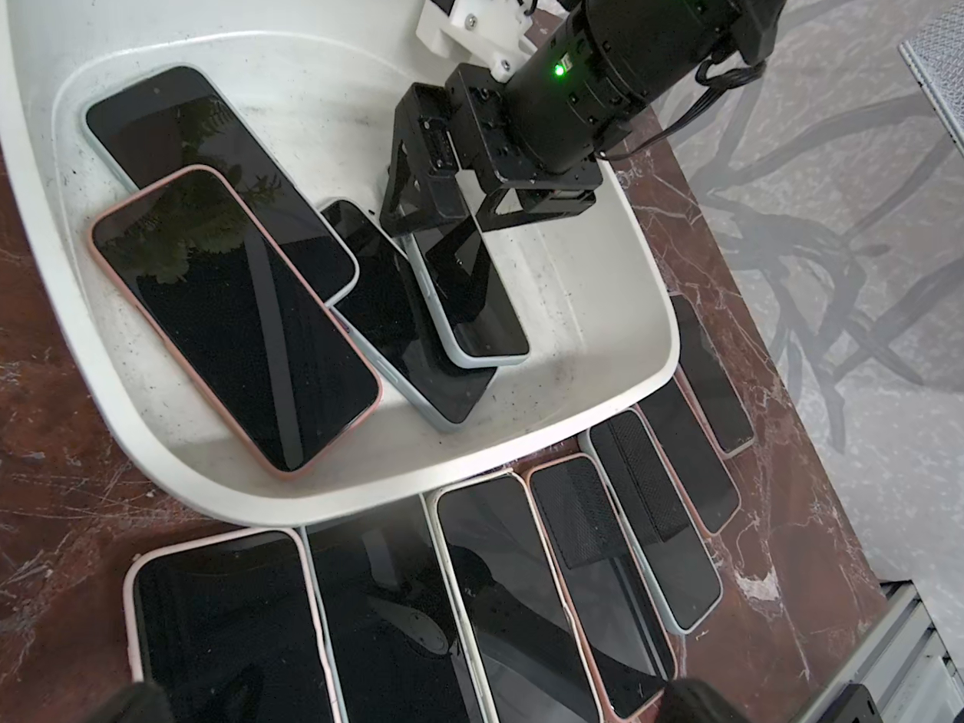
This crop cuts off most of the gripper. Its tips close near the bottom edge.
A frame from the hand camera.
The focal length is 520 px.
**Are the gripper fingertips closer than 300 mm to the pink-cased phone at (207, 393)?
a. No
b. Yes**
b

